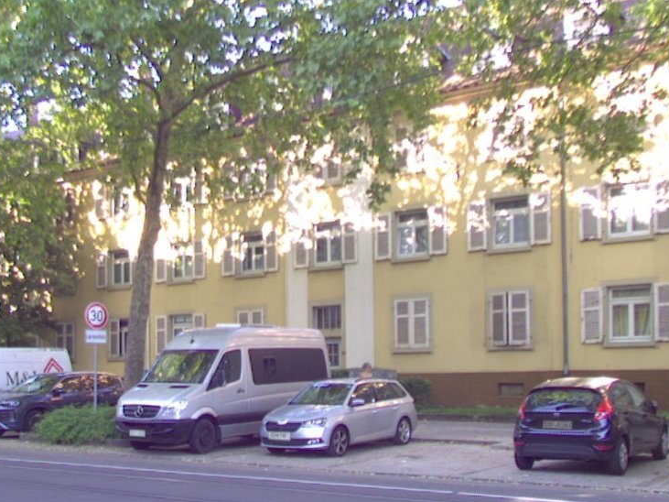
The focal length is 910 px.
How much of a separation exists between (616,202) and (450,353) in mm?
6565

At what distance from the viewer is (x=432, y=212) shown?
101 feet

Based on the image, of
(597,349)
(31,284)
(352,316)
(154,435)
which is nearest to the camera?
(154,435)

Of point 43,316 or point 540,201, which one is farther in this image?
point 43,316

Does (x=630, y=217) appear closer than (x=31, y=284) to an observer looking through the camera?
Yes

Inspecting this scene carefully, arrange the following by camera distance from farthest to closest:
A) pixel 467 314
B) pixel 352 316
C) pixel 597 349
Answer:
1. pixel 352 316
2. pixel 467 314
3. pixel 597 349

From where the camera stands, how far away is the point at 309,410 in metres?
18.0

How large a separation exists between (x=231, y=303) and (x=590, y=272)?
43.7 ft

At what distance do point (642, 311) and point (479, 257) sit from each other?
5.06 metres

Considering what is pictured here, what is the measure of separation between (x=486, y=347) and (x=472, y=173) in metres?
5.40

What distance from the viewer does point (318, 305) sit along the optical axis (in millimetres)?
32524

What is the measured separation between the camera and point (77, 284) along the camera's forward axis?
1552 inches

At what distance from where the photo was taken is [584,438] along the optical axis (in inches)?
556

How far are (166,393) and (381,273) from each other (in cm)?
1456

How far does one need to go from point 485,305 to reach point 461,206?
3219 mm

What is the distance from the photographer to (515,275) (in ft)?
95.0

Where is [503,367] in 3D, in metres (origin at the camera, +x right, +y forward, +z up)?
(5.17, 28.83, -3.55)

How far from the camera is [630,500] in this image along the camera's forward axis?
11.0m

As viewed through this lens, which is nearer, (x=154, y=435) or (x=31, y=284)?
(x=154, y=435)

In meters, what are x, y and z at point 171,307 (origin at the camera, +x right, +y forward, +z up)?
(-6.60, 36.35, -2.19)

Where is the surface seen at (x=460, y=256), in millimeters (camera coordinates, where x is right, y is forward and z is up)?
(3956, 29977, -213)

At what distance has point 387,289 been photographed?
3125 cm

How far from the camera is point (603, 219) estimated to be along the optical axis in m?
27.8
